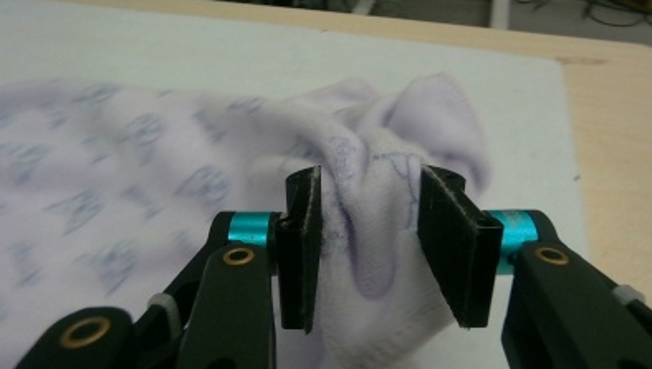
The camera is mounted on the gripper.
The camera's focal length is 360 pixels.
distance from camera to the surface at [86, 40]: 33.7 cm
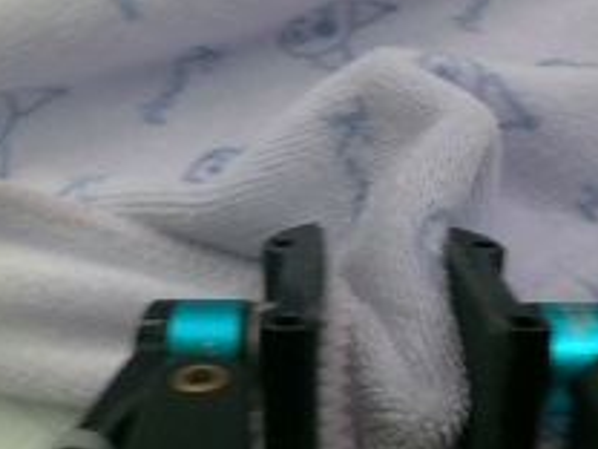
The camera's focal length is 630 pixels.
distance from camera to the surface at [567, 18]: 14.4 cm
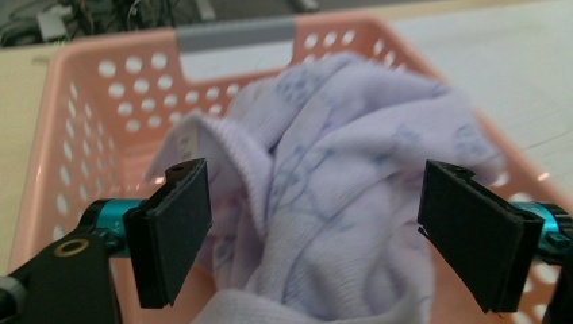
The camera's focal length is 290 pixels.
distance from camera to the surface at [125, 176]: 21.0 cm
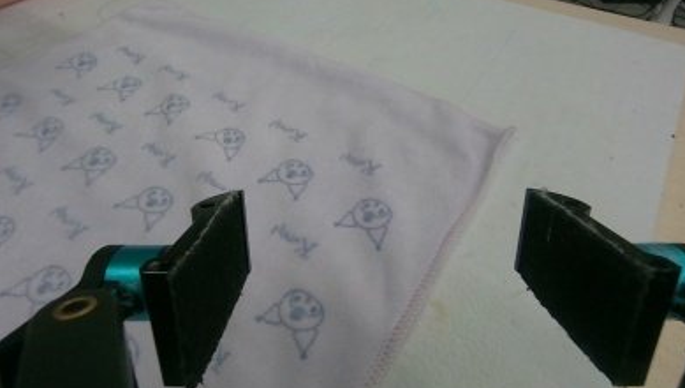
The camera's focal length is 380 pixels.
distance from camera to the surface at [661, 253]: 7.6 cm
